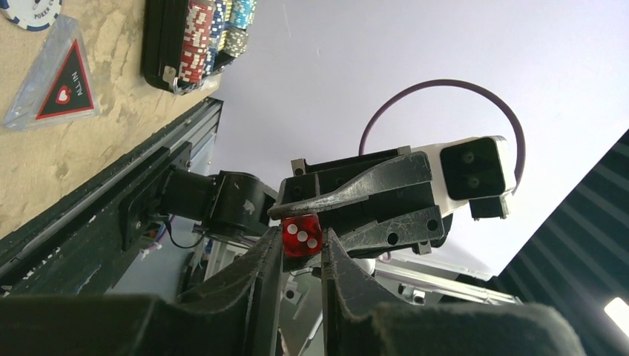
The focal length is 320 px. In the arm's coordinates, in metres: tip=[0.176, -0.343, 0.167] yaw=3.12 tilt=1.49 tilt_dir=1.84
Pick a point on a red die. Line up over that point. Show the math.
Red die: pixel (300, 236)
Where the gripper would land: (302, 233)
Gap right in the picture ~ 0.001 m
Gap up in the picture ~ 0.003 m
Picture right, in the arm's axes = (cos(yaw), sin(yaw)) = (cos(3.12), sin(3.12)) = (-1.000, 0.022)
Picture up, in the arm's axes = (-sin(yaw), cos(yaw)) = (-0.022, -1.000)
Move = gap right * picture right + gap up * picture up = 0.001 * (-1.000, 0.022) + 0.003 * (-0.022, -1.000) = (-0.001, -0.003) m
Goal = tip + move = (0.176, -0.343) + (-0.001, -0.003) = (0.175, -0.346) m
Distance to move = sqrt((-0.001)**2 + (-0.003)**2) = 0.003 m
Lined up to begin with (within 0.02 m)? 0.003 < 0.02, so yes
